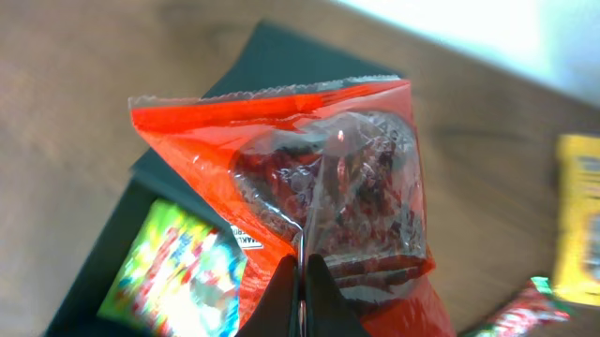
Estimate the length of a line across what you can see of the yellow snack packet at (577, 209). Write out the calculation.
Real size: about 16.8 cm
Edges: (577, 135), (577, 302)
Apparent size = 302 - 135 = 167 px
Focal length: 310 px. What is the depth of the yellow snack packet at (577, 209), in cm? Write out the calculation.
Depth = focal length * real size / apparent size = 310 * 16.8 / 167 = 31.2 cm
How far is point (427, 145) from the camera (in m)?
0.347
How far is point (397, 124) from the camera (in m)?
0.118
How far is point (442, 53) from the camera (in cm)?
36.1
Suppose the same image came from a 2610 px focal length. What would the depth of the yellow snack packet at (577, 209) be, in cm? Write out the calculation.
Depth = focal length * real size / apparent size = 2610 * 16.8 / 167 = 262.6 cm
